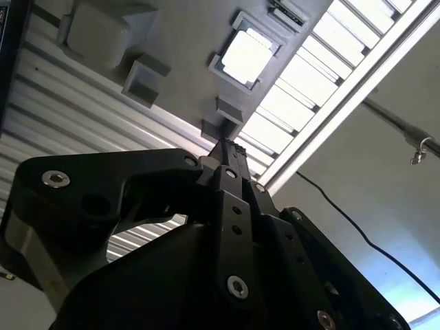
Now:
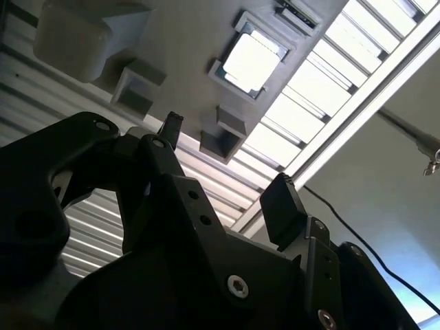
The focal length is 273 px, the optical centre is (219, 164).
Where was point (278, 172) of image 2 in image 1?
[272, 158]
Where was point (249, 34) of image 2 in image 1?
[245, 31]
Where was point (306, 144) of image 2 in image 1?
[298, 132]
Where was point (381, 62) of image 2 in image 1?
[364, 56]
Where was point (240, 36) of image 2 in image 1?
[236, 33]
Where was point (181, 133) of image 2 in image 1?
[185, 121]
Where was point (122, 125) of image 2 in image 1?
[131, 115]
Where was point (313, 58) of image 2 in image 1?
[303, 53]
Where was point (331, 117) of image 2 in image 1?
[320, 107]
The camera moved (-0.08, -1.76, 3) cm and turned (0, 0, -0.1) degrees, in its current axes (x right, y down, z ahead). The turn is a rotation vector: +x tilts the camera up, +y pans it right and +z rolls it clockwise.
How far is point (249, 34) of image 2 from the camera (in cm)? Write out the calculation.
Same point in image 1: (245, 31)
Lens distortion: small
With the camera's turn undone = (245, 31) rotated by (0, 0, 0.1) degrees = (245, 31)
Parallax in x = 245 - 249 = -4 px, too small to triangulate
Estimated depth ~ 24.0 cm
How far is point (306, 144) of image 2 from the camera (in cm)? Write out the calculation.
Same point in image 1: (298, 132)
Lens distortion: small
With the camera's turn undone = (298, 132) rotated by (0, 0, 0.1) degrees = (298, 132)
Parallax in y = 132 - 144 = -12 px
Pixels from centre = 132 - 164 = -32 px
Depth = (focal length * move down - pixels from centre * move ahead) / parallax = (273 * (-1.76) - (-32) * 3) / (-12) = (-480.48 - (-96)) / (-12) = -384.48 / (-12) = 32.0 cm
